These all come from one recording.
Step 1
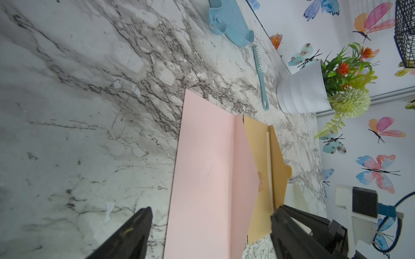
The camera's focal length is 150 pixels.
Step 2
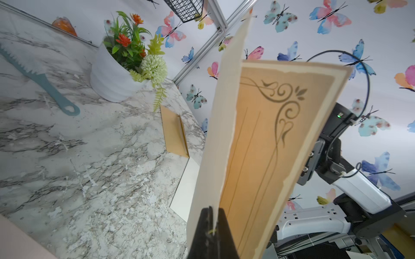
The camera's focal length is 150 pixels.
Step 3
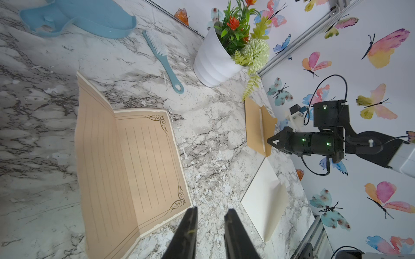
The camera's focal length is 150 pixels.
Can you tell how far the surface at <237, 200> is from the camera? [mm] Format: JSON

{"estimate_mm": 356}

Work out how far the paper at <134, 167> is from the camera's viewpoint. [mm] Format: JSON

{"estimate_mm": 229}

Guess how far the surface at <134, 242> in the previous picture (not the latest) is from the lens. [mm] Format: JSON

{"estimate_mm": 273}

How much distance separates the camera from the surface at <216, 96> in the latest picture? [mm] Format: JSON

{"estimate_mm": 455}

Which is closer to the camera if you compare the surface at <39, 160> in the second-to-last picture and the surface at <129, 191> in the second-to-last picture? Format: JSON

{"estimate": "surface at <39, 160> in the second-to-last picture"}

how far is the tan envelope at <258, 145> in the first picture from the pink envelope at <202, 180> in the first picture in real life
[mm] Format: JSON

{"estimate_mm": 163}

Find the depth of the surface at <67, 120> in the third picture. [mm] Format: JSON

{"estimate_mm": 195}

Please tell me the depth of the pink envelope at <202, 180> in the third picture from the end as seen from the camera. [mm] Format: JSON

{"estimate_mm": 201}

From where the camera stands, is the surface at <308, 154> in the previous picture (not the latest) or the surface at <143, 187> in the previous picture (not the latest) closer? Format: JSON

{"estimate": "surface at <308, 154> in the previous picture (not the latest)"}

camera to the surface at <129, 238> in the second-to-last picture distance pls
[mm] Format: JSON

{"estimate_mm": 270}

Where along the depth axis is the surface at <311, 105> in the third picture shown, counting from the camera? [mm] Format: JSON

{"estimate_mm": 688}

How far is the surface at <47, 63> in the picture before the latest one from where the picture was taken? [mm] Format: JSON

{"estimate_mm": 325}

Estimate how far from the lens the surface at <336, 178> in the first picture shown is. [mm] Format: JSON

{"estimate_mm": 711}

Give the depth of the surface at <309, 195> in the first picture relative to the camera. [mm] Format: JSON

{"estimate_mm": 505}

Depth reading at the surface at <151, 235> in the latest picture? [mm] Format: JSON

{"estimate_mm": 212}

